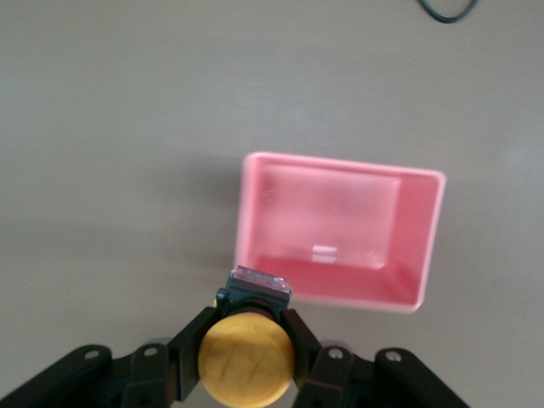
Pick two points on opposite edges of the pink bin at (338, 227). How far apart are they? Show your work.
True span ≈ 14.6 cm
Opposite edges: (239, 221), (432, 243)
Span in the image = sqrt((432 - 239)^2 + (243 - 221)^2) = 194 px
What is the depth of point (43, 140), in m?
0.307
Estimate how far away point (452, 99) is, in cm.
29.2
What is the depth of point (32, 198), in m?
0.316
